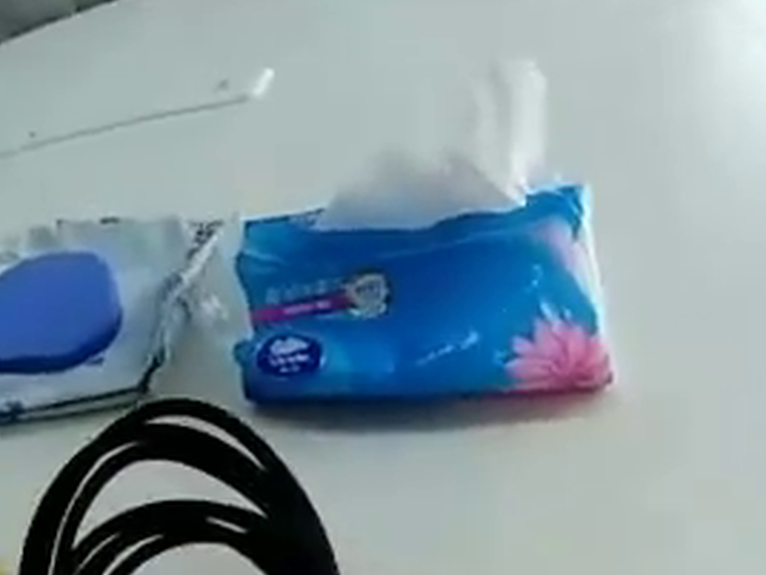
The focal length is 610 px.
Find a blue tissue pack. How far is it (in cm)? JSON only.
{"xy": [475, 304], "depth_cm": 20.3}
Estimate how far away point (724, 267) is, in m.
0.231
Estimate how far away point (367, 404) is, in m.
0.227
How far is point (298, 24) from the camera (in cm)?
56.0
